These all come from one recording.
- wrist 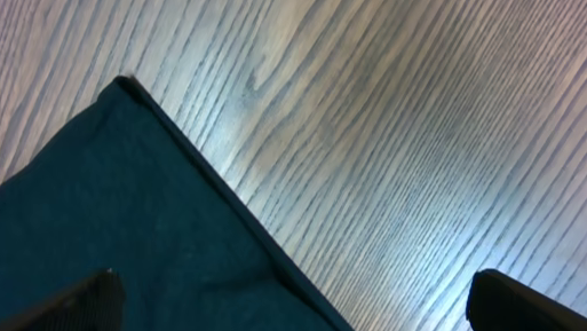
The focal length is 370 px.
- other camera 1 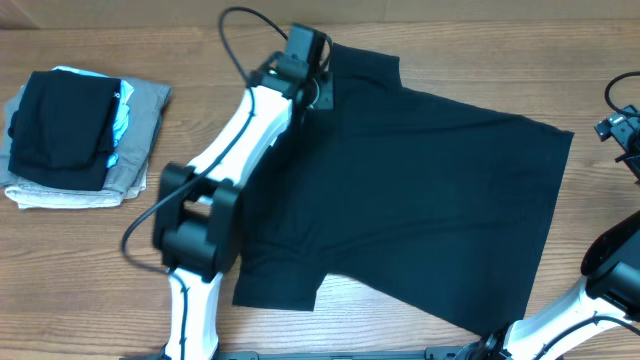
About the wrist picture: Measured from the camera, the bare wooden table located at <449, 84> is 8.5 in away.
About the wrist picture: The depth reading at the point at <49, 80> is 8.7 in.
